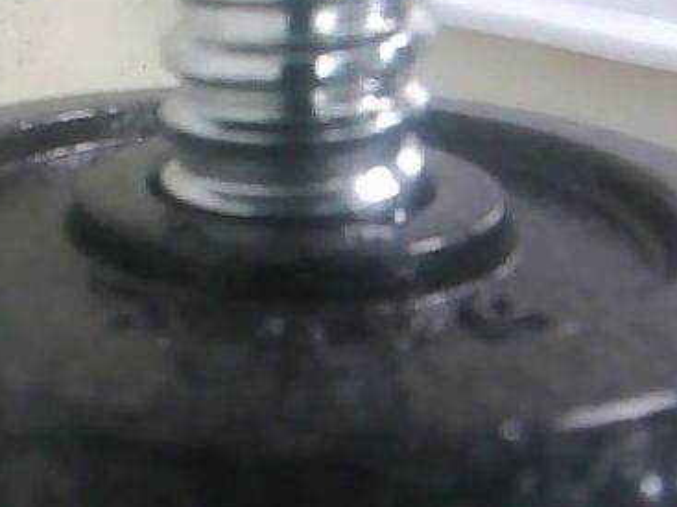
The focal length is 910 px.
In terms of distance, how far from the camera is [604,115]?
0.950ft

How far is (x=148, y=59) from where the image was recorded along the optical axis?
0.960 feet

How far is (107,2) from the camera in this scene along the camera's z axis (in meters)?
0.298

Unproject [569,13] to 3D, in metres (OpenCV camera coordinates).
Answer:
(0.073, -0.077, 0.298)

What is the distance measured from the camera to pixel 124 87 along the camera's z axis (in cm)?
29.0

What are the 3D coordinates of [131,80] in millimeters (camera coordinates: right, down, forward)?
(-67, -56, 290)

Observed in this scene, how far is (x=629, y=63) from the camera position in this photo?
29.5 centimetres

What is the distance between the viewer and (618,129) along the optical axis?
0.288 meters

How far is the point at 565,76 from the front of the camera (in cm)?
29.3

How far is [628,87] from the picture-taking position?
293 millimetres

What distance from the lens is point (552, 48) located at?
0.295m
